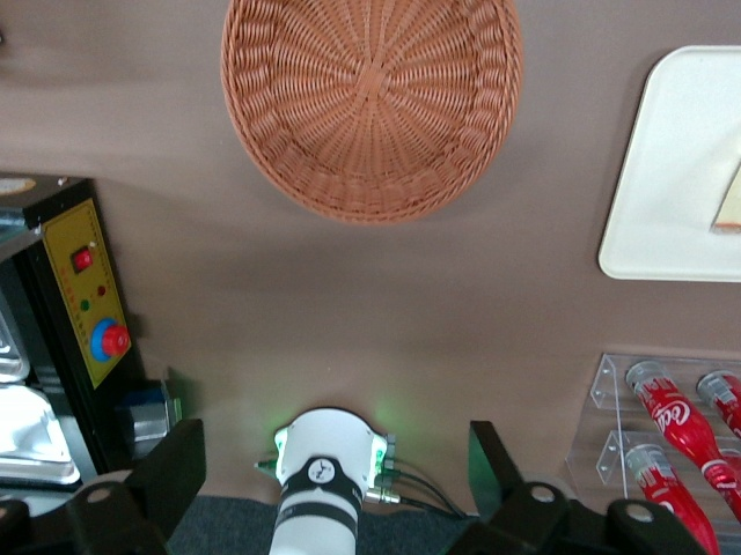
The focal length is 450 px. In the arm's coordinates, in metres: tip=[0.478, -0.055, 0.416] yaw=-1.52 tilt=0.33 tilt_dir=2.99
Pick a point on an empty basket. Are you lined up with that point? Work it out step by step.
Empty basket: pixel (372, 100)
Spot straight below the gripper: (385, 165)
Gap right in the image ≈ -0.014 m
Gap up in the image ≈ 0.071 m
Image right, in the arm's axes = (cos(yaw), sin(yaw)) = (cos(-1.52), sin(-1.52)) = (0.051, -0.999)
Image up, in the arm's axes = (-sin(yaw), cos(yaw)) = (0.999, 0.051)
Move = gap right × image right + gap up × image up = -0.014 × (0.051, -0.999) + 0.071 × (0.999, 0.051) = (0.070, 0.018) m
Goal = tip + move = (0.478, -0.055) + (0.070, 0.018) = (0.548, -0.037) m
Length of the move = √(0.070² + 0.018²) = 0.072 m
Lined up (within 0.02 m)? 0.072 ≥ 0.02, so no
